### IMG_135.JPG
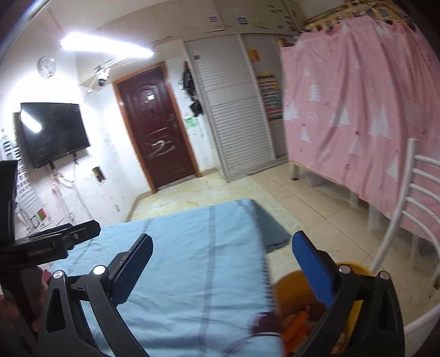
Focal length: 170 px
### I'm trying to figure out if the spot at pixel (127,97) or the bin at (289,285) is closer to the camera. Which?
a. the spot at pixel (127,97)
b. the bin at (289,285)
b. the bin at (289,285)

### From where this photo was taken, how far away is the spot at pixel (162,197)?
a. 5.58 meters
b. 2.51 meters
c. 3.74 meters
b. 2.51 meters

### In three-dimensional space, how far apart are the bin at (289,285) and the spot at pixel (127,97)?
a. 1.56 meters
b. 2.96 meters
b. 2.96 meters

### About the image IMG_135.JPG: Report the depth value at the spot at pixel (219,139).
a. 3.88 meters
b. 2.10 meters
b. 2.10 meters

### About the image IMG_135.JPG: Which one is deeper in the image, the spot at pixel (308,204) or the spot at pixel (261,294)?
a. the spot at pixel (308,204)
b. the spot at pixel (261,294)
a. the spot at pixel (308,204)

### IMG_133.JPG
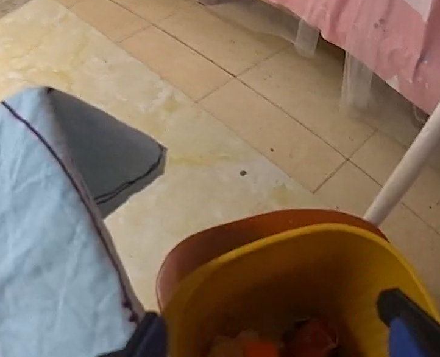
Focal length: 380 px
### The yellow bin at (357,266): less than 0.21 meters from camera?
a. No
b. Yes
a. No

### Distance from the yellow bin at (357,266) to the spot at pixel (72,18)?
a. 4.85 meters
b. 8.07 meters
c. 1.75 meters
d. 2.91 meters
c. 1.75 meters

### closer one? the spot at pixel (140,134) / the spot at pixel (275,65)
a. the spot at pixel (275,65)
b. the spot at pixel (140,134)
b. the spot at pixel (140,134)

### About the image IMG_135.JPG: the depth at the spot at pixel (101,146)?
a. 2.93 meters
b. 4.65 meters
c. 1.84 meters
c. 1.84 meters

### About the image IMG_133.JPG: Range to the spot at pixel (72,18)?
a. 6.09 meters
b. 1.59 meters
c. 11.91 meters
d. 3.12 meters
b. 1.59 meters

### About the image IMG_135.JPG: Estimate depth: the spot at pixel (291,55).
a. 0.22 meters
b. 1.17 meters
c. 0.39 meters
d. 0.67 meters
b. 1.17 meters

